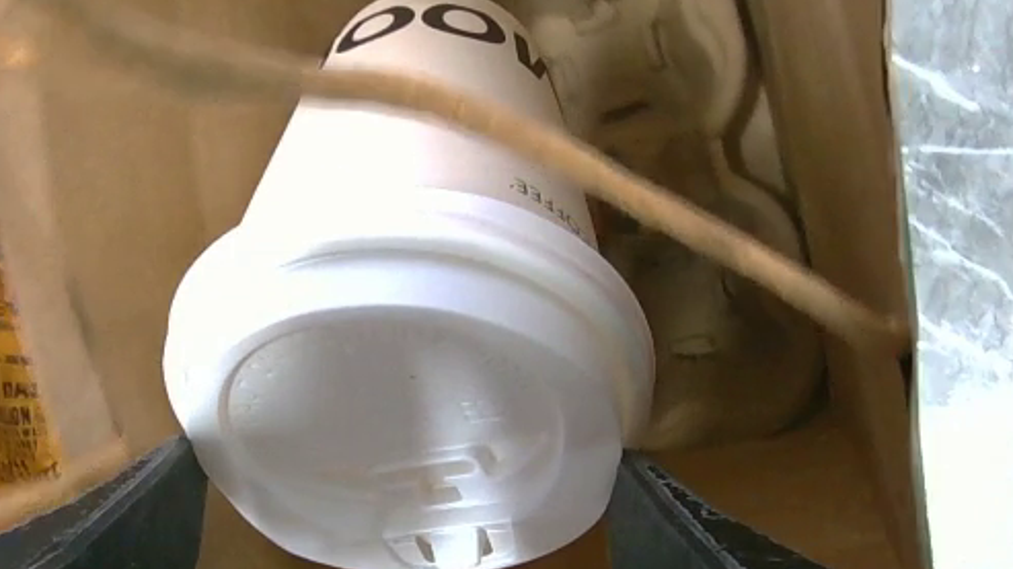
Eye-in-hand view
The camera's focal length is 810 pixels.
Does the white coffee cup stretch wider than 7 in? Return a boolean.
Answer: False
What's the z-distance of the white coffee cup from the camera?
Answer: About 5.0 in.
